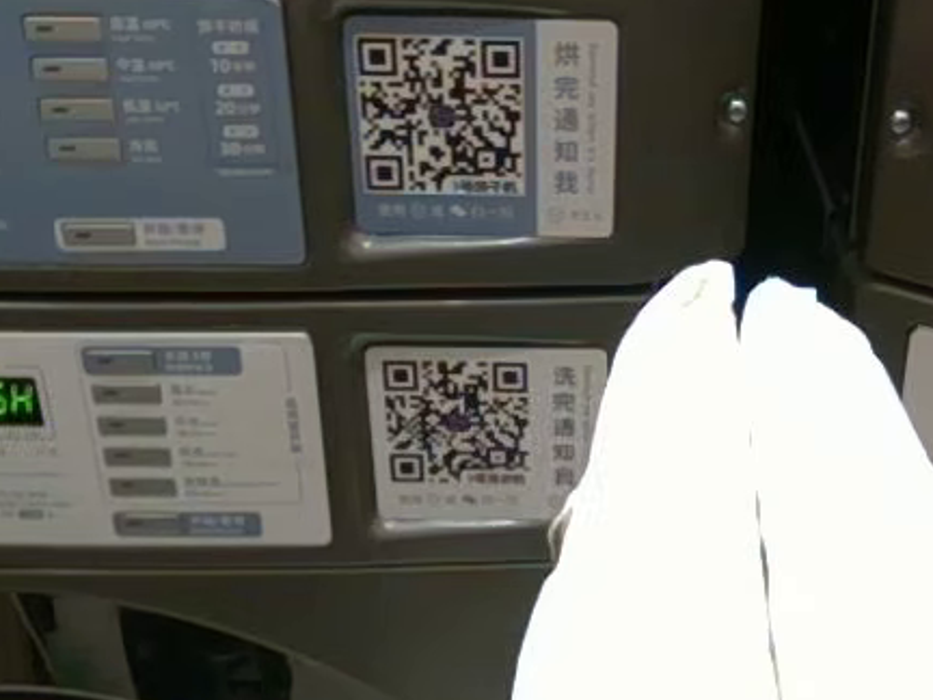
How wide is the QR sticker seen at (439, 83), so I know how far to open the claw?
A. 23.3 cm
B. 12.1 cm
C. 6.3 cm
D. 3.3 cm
C
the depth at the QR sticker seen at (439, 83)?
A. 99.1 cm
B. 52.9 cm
B
